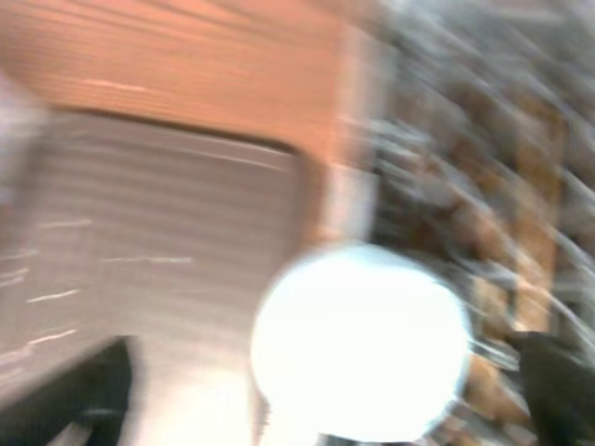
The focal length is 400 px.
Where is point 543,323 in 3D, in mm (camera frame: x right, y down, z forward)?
(198, 81, 308)

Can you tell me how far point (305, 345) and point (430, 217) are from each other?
0.560ft

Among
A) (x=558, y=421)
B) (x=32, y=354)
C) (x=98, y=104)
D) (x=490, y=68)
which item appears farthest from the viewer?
(x=98, y=104)

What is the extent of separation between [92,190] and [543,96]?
16.54 inches

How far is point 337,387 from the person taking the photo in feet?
0.740

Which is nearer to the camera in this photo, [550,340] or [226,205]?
[550,340]

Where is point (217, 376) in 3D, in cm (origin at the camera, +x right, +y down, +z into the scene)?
(-6.8, 13.2, 35.2)

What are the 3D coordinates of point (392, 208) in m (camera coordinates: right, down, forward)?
(0.082, -0.012, 0.342)

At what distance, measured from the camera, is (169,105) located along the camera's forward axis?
1.314 ft

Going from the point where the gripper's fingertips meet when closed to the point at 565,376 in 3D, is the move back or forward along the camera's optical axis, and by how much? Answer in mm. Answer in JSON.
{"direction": "back", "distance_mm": 19}

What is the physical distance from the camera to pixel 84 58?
0.422m

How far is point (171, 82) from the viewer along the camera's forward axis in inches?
15.90

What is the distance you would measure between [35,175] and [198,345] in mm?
233

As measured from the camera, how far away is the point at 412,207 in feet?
1.119

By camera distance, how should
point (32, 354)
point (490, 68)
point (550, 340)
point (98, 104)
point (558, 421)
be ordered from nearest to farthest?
1. point (558, 421)
2. point (550, 340)
3. point (490, 68)
4. point (32, 354)
5. point (98, 104)

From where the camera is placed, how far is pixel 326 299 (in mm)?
234

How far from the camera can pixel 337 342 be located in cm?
22.9

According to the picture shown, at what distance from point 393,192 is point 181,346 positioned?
0.751ft

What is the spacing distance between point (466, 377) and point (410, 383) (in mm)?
126

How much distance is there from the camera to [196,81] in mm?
400

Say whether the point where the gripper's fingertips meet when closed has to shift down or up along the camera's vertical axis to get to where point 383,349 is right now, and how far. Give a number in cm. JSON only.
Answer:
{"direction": "down", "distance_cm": 3.8}

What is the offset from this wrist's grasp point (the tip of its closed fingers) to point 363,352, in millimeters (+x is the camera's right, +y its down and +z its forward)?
(31, 39, 131)

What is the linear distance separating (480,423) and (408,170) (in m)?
0.215

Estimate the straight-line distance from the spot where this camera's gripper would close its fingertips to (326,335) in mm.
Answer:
139

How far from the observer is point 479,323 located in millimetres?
317

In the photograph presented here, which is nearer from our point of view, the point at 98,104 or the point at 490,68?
the point at 490,68

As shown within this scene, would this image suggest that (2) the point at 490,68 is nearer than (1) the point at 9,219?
Yes
